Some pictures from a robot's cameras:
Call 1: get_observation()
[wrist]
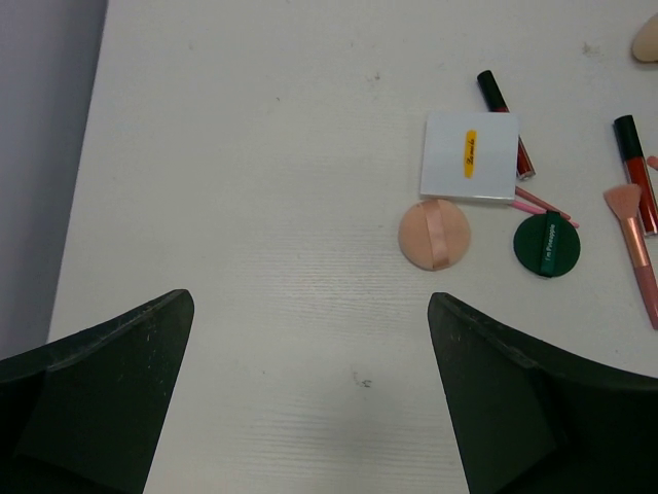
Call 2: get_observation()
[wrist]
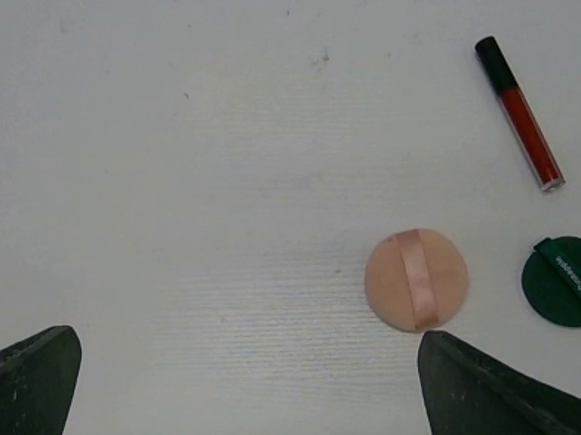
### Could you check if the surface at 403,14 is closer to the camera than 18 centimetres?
No

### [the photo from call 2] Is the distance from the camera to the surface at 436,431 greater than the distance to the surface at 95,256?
No

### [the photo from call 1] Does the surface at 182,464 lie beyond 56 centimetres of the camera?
No

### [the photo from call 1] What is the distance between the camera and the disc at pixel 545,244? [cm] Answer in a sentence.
The distance from the camera to the disc at pixel 545,244 comes out to 31.8 centimetres.

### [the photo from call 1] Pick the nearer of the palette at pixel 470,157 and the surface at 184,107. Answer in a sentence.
Measured from the camera, the closer of the palette at pixel 470,157 and the surface at 184,107 is the palette at pixel 470,157.

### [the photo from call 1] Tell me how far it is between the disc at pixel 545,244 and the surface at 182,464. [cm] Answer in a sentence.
The distance from the disc at pixel 545,244 to the surface at 182,464 is 34.3 centimetres.

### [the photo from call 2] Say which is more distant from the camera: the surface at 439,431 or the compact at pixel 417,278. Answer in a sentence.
Comparing the surface at 439,431 with the compact at pixel 417,278, the object at greater depth is the compact at pixel 417,278.

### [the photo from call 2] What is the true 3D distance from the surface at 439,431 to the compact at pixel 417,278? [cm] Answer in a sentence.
The surface at 439,431 and the compact at pixel 417,278 sit about 19.9 centimetres from each other.

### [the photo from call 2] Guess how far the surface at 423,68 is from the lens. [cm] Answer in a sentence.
From where the picture was taken, the surface at 423,68 is about 38.1 centimetres away.

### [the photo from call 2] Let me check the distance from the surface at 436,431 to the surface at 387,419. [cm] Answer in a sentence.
distance from the surface at 436,431 to the surface at 387,419 is roughly 19.2 centimetres

